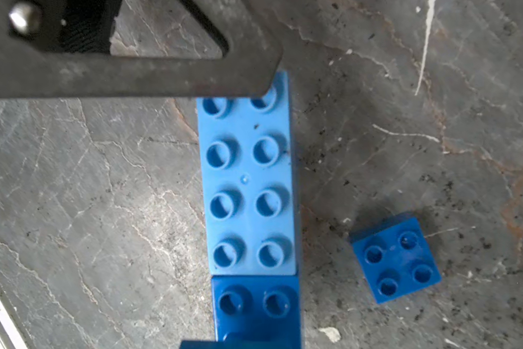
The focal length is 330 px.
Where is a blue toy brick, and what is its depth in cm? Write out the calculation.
Pixel: (246, 142)
Edges: (202, 180), (293, 173)
Size in pixels = √((293 − 202)² + (180 − 173)²) = 91 px
True size ≈ 3.1 cm
Distance = focal length × true size / size in pixels = 330 × 3.1 / 91 = 11.2 cm
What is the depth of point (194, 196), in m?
0.201
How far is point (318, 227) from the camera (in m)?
0.187
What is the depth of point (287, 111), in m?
0.110
